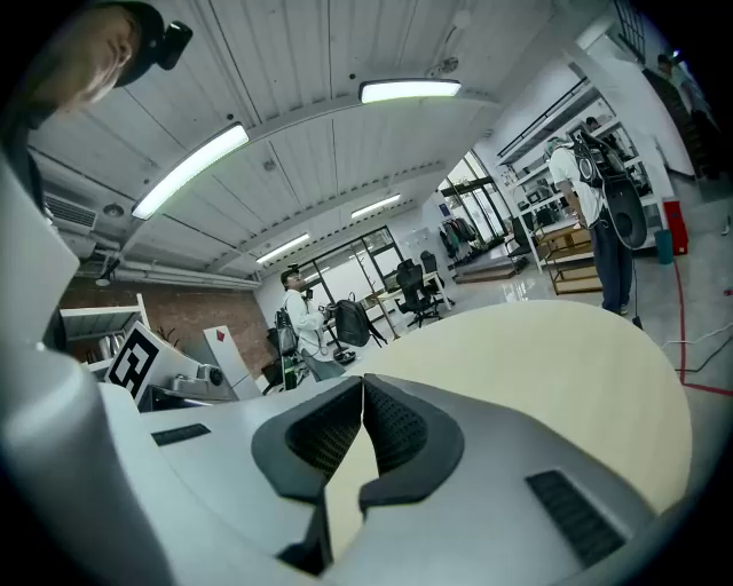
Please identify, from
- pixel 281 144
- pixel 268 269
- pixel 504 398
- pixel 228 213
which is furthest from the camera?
pixel 268 269

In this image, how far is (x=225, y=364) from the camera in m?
1.863

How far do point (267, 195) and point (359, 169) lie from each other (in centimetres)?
155.4

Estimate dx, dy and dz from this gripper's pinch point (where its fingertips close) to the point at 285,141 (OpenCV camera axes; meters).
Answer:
(-0.840, -1.675, 1.377)

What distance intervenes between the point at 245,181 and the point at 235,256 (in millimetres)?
1736

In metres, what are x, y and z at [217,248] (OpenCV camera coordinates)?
(-2.616, -0.705, 2.549)

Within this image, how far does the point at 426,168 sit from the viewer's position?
335.4 centimetres

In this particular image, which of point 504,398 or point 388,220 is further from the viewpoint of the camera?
point 388,220

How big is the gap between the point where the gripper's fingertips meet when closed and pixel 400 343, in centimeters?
75.9

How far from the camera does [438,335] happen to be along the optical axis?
676 millimetres

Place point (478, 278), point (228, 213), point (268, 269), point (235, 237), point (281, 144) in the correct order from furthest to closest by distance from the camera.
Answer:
point (268, 269)
point (478, 278)
point (235, 237)
point (228, 213)
point (281, 144)

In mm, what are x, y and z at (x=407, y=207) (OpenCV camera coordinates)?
(1283, -2321, 4666)

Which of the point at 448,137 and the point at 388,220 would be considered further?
the point at 388,220

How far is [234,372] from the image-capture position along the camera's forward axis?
1959 millimetres

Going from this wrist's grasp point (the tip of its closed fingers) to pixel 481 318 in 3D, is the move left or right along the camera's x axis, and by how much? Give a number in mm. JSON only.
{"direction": "right", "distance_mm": 473}

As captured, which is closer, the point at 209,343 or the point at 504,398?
the point at 504,398

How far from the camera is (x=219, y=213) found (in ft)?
6.208

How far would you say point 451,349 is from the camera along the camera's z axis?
52.8cm

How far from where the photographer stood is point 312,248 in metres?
4.523

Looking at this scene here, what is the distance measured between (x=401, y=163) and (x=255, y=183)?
2622 mm

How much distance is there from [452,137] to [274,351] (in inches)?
255.61

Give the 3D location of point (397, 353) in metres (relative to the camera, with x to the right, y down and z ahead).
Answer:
(0.154, 0.283, 0.721)

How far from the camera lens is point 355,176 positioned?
110.04 inches

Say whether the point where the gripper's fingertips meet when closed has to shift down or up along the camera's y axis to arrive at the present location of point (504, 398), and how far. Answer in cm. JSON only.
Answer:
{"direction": "down", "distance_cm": 16.4}

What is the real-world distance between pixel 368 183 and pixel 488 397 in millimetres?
3737

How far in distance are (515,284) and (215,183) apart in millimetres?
4377

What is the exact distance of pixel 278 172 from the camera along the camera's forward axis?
1872mm
